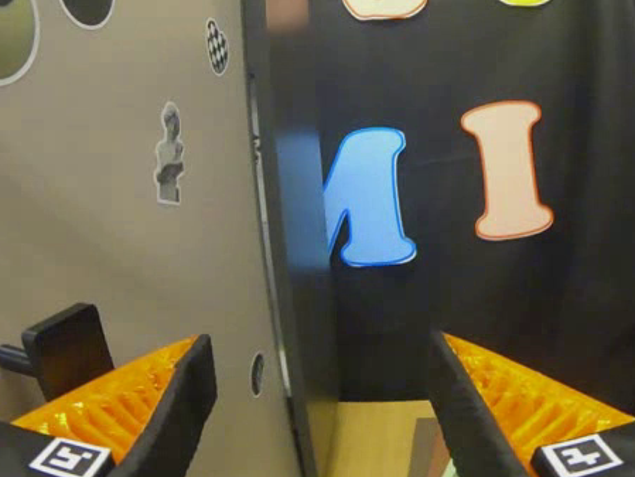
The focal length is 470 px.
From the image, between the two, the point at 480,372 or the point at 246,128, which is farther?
the point at 246,128

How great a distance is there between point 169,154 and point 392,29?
72.3 cm

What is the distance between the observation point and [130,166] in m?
0.21

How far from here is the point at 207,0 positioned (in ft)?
0.95

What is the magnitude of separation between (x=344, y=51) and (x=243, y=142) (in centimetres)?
55.1

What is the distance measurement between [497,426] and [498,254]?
2.805 ft

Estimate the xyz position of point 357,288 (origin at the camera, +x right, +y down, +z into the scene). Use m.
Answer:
(0.079, 0.116, 0.909)

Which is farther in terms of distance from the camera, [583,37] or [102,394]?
[583,37]

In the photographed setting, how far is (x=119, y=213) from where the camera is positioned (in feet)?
0.68

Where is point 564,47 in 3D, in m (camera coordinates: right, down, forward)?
(0.535, -0.433, 0.773)

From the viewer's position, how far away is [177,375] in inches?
4.90

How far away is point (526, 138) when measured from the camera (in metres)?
0.82

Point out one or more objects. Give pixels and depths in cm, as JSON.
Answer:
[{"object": "door", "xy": [47, 198], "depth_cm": 15.7}]

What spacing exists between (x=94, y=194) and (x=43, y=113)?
0.05 m

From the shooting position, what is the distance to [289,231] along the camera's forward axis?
0.43m

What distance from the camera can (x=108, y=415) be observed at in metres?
0.10

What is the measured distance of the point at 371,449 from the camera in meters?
0.77

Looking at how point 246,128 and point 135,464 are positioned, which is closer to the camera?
point 135,464
